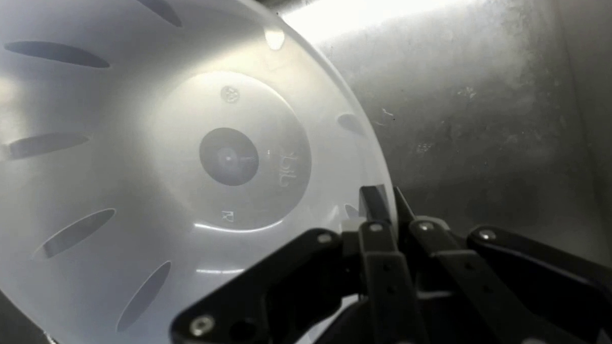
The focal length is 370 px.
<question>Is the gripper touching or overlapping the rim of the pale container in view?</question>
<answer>Yes, at the rim.</answer>
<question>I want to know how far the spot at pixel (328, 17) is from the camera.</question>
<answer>28.5 centimetres</answer>
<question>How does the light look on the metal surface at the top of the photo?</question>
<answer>Bright, with a washed-out glare.</answer>
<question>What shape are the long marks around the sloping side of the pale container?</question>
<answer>They are narrow, elongated ovals with tapered ends.</answer>
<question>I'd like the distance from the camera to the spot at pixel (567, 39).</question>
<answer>23.5 centimetres</answer>
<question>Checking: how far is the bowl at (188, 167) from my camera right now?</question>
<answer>24.2 centimetres</answer>
